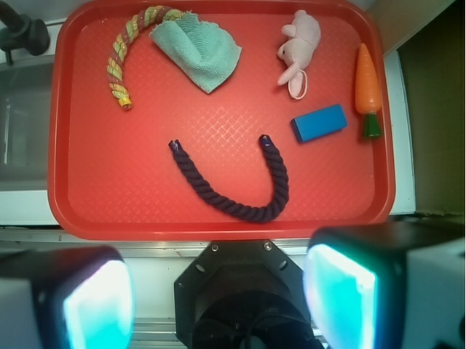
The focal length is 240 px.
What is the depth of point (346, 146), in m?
0.295
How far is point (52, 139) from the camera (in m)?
0.272
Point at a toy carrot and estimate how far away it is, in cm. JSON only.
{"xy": [367, 83], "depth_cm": 28.0}
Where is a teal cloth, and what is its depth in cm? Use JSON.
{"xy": [198, 49], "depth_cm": 27.6}
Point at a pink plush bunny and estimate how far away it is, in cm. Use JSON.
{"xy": [298, 47], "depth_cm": 27.2}
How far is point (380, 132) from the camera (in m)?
0.270
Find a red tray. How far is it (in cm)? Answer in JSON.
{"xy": [218, 211], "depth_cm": 28.4}
